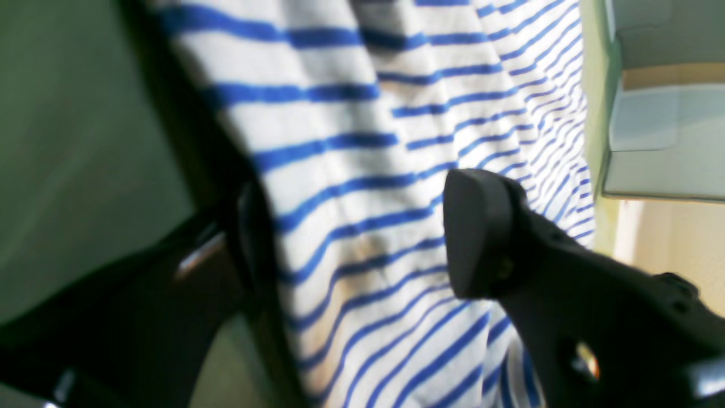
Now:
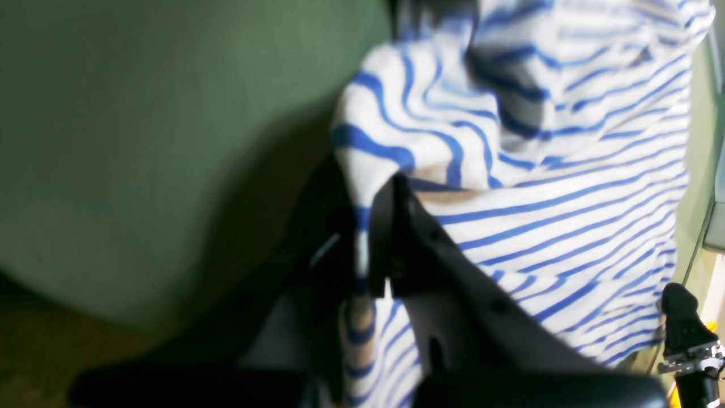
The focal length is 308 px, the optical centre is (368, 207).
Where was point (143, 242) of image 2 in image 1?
out of view
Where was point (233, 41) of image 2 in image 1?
out of view
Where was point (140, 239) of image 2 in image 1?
out of view
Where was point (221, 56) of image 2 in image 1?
out of view
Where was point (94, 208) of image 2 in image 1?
out of view
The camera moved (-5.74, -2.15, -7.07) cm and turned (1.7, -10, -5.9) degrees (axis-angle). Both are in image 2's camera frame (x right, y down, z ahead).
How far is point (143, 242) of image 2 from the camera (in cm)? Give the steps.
Same point in image 1: out of view, so can't triangulate
Depth by eye ≈ 10.0 cm
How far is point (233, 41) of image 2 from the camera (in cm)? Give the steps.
Same point in image 1: out of view, so can't triangulate
Depth by eye ≈ 10.4 cm
